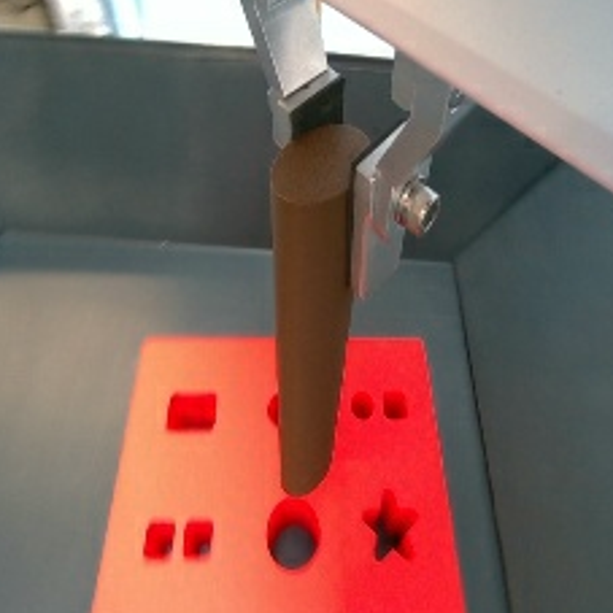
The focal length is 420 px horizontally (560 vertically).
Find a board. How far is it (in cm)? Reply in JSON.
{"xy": [228, 490], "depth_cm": 28.8}
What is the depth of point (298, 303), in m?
0.142
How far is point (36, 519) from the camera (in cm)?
32.0
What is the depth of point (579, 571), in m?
0.281
